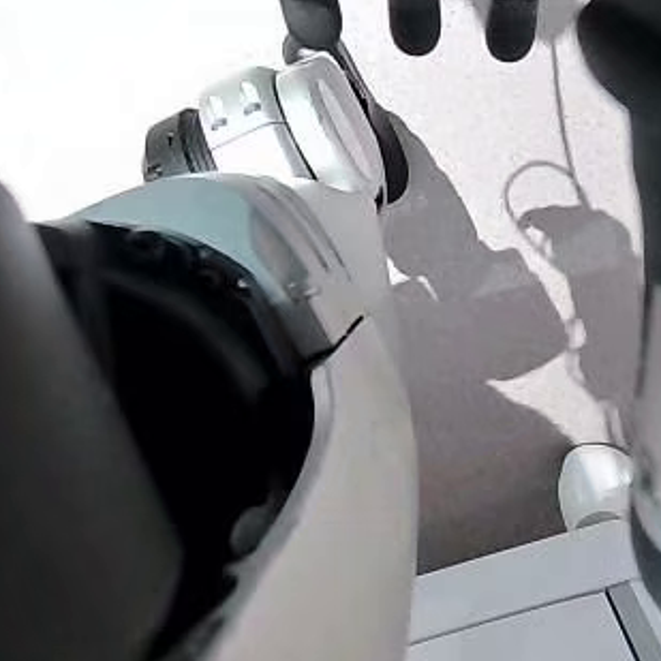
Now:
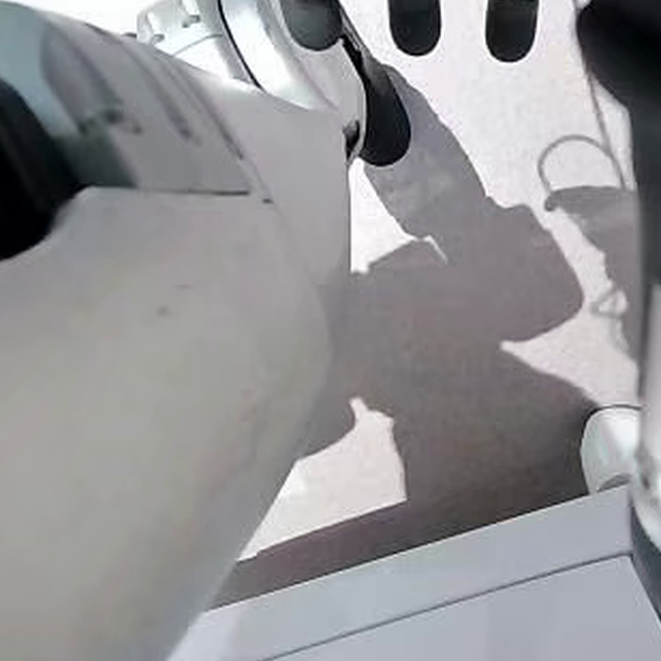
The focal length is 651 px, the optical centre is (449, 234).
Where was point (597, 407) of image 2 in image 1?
[574, 444]
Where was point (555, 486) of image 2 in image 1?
[534, 522]
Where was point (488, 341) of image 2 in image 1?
[473, 375]
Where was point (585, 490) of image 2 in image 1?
[563, 527]
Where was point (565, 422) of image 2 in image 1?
[544, 458]
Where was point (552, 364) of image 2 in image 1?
[532, 400]
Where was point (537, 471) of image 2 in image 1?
[517, 507]
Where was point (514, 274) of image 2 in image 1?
[499, 312]
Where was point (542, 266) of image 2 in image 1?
[526, 305]
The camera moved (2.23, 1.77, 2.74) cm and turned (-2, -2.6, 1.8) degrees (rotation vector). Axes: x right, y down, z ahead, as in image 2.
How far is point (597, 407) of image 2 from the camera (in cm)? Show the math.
Same point in image 1: (574, 444)
Lens distortion: small
Without the rotation = (574, 444) rotated by (2, 2.6, -1.8) degrees = (610, 417)
Parallax in x = 610 - 597 = 13 px
Pixels from centre = 610 - 449 = 161 px
Depth = (focal length · move right - pixels from centre · move ahead) / parallax = (651 · 2.23 - 161 · 2.74) / 13 = (1451.73 - 441.14) / 13 = 1010.59 / 13 = 77.7 cm
